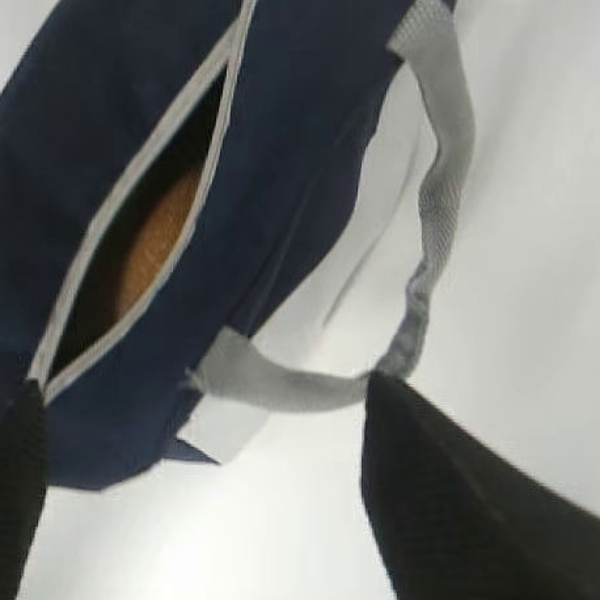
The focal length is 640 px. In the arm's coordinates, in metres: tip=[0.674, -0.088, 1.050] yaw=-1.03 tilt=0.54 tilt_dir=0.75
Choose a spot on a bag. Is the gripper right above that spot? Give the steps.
Bag: pixel (91, 203)
Where the gripper would land: (249, 377)
Gap right in the image ≈ -0.041 m
Gap up in the image ≈ 0.060 m
Image right, in the arm's axes = (cos(yaw), sin(yaw)) = (cos(-1.03), sin(-1.03)) = (0.515, -0.857)
Image up, in the arm's axes = (-sin(yaw), cos(yaw)) = (0.857, 0.515)
Move = gap right × image right + gap up × image up = -0.041 × (0.515, -0.857) + 0.060 × (0.857, 0.515) = (0.030, 0.066) m
Goal = tip + move = (0.674, -0.088) + (0.030, 0.066) = (0.704, -0.022) m
Length of the move = √(0.030² + 0.066²) = 0.072 m
Lined up (within 0.02 m)? 0.072 ≥ 0.02, so no
